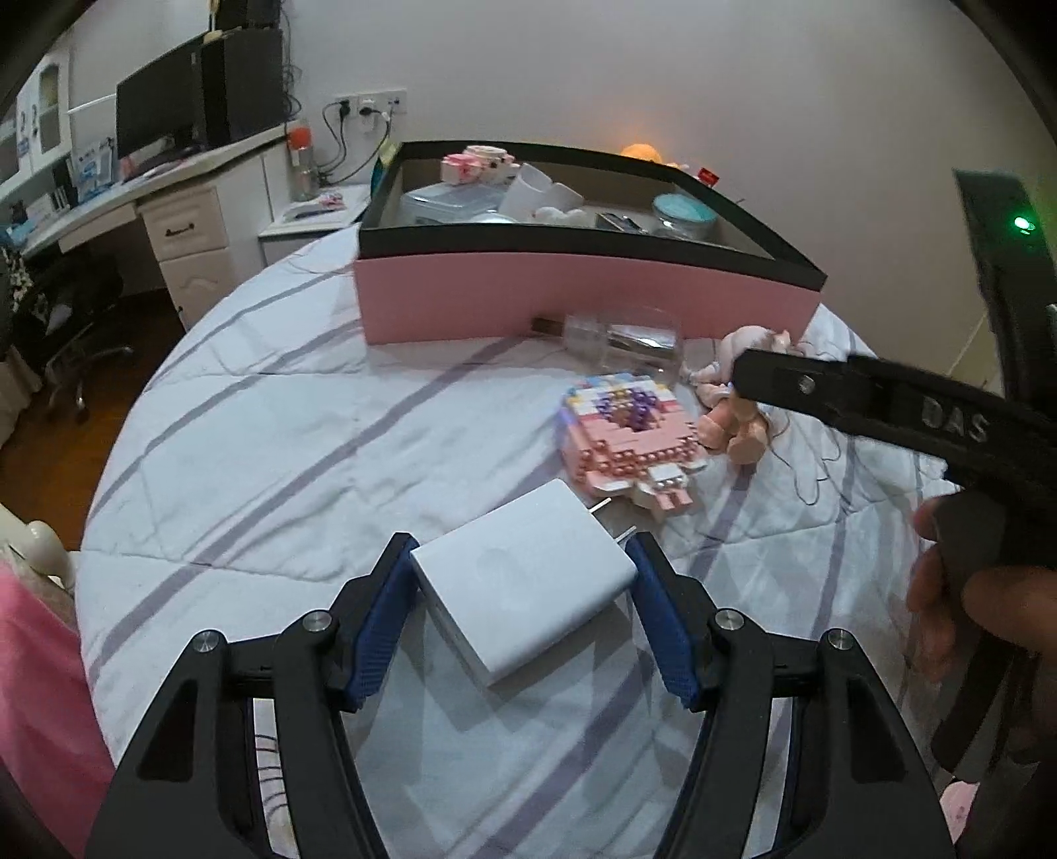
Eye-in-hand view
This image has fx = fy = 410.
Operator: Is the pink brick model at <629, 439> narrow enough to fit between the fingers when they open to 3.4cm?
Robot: no
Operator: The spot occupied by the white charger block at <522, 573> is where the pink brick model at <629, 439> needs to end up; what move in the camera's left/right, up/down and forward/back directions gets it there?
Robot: 3.6cm left; 3.2cm down; 3.6cm back
